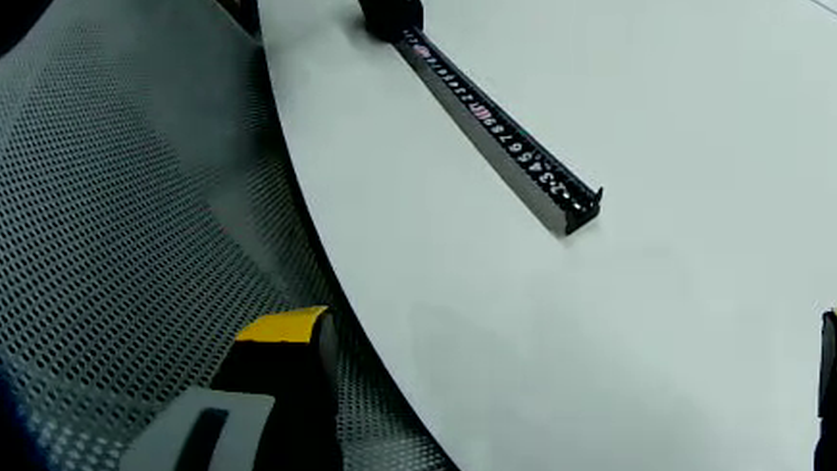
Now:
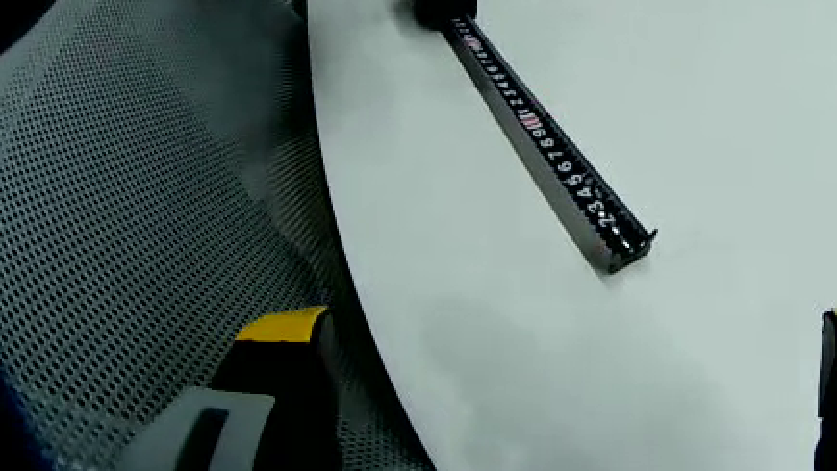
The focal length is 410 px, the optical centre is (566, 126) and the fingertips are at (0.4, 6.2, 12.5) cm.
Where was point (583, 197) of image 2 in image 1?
[535, 170]
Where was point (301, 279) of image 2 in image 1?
[274, 295]
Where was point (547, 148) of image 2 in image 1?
[498, 134]
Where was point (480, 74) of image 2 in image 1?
[431, 76]
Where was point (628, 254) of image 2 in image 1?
[579, 214]
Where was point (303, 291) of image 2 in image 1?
[277, 305]
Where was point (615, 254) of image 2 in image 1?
[568, 215]
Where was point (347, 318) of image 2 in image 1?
[340, 315]
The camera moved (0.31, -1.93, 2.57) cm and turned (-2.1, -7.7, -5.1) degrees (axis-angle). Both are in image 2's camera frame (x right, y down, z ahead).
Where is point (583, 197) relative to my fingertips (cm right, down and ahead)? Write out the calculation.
Same point in image 1: (535, 170)
Lens distortion: small
Corrected for the turn = (535, 170) rotated by (2.1, 7.7, 5.1) degrees = (587, 154)
Shift in y = 154 − 197 = -43 px
Pixels from centre = 154 − 126 = 28 px
Depth = (focal length × move down − pixels from centre × move ahead) / shift = (410 × (-1.93) − 28 × 2.57) / (-43) = (-791.3 − 71.96) / (-43) = -863.26 / (-43) = 20.1 cm
Right of the camera = (x − centre x) × depth / focal length = (583 − 566) × 20.1 / 410 = 0.8 cm
Down from the camera = (y − centre y) × depth / focal length = (197 − 126) × 20.1 / 410 = 3.5 cm
From the fingertips = (right, down, depth) − fingertips = (0.8, 3.5, 20.1) − (0.4, 6.2, 12.5) = (0.4, -2.7, 7.6) cm
Between the fingers? no
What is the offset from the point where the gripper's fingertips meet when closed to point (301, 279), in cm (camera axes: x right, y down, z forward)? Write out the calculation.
Same point in image 1: (274, 295)
Lens distortion: too large to triangulate
Estimated depth ≈ 17.7 cm
Right of the camera ≈ -14.4 cm
Down from the camera ≈ 8.3 cm
From the fingertips = (right, down, depth) − fingertips = (-14.4, 8.3, 17.7) − (0.4, 6.2, 12.5) = (-14.8, 2.1, 5.2) cm
Between the fingers? no
